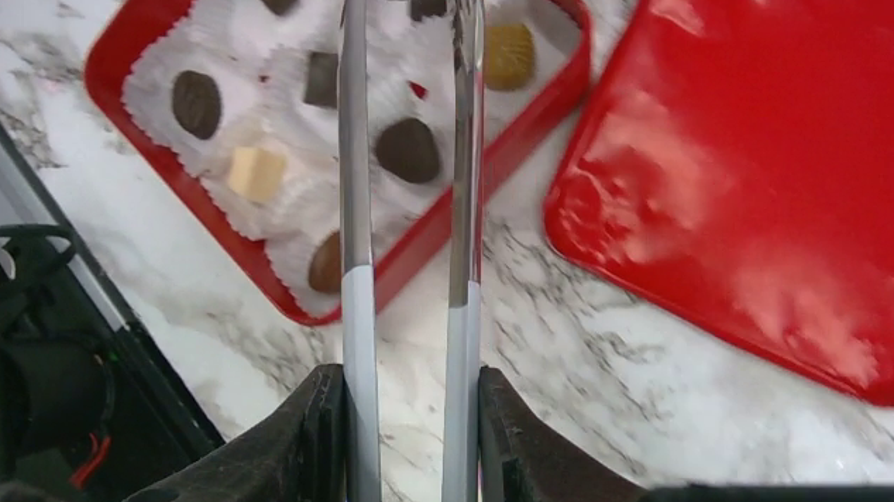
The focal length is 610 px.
Input: Relative to the glossy red lid @ column 807, row 155, is the camera's pointing error a leftward one?
Output: Yes.
Input: If the photo were mistakenly rotated 180 degrees and then flipped left-to-right, which side of centre would the glossy red lid @ column 807, row 155 be on, right or left?
Output: Right.
